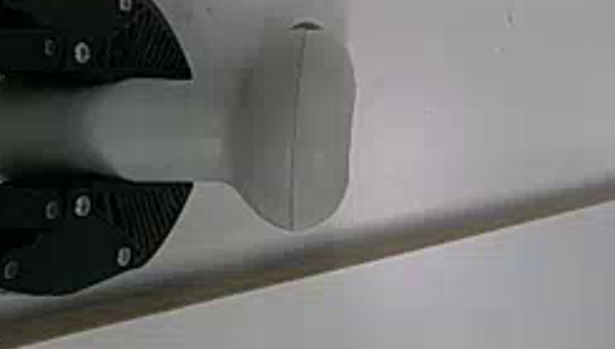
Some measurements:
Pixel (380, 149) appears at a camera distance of 26.2 cm.
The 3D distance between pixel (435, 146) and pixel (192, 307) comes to 14.0 cm.
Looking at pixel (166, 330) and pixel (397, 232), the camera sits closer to pixel (166, 330).
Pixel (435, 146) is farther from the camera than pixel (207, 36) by 6.5 cm.
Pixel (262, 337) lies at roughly 23.7 cm from the camera.
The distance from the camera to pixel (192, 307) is 21.8 cm.
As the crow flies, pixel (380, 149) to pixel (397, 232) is 4.7 cm.
